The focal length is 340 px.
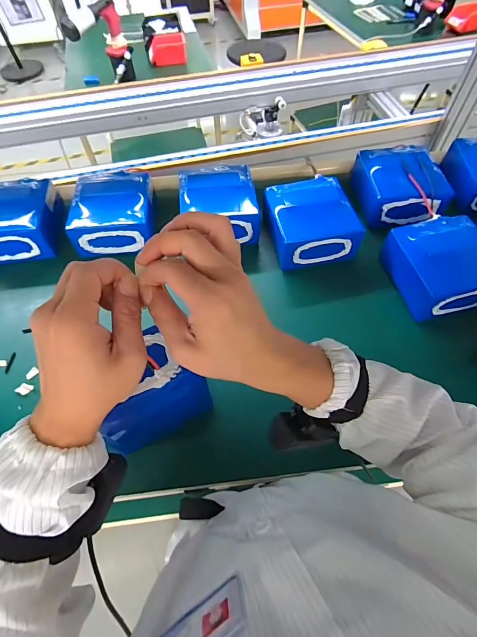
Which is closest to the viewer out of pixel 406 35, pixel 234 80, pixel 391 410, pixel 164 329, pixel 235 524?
pixel 164 329

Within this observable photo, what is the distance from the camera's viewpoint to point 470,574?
0.743 ft

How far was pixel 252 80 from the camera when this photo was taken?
1239 millimetres

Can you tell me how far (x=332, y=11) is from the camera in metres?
1.509

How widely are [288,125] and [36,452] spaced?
227.0cm

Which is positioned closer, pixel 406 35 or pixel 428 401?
pixel 428 401

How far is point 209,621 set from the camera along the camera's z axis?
269 millimetres

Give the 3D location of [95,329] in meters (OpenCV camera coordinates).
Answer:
(-0.094, 0.007, 0.221)

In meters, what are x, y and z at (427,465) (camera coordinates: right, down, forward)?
(0.166, 0.129, 0.297)

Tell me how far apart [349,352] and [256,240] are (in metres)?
0.368

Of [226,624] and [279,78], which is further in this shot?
[279,78]

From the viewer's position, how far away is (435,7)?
3.920 ft

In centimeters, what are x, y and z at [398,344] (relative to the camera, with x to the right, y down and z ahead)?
(29.3, 4.8, 62.0)

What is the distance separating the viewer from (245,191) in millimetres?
604

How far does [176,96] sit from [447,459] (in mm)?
1377

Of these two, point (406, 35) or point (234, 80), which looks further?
point (406, 35)

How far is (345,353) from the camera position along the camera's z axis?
309mm

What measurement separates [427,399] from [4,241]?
68.7cm

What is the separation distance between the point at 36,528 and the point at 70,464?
58mm

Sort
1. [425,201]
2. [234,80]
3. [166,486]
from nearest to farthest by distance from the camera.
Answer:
1. [166,486]
2. [425,201]
3. [234,80]

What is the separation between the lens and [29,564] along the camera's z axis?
0.796 ft

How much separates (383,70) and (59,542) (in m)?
1.537

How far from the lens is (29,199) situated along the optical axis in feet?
2.039
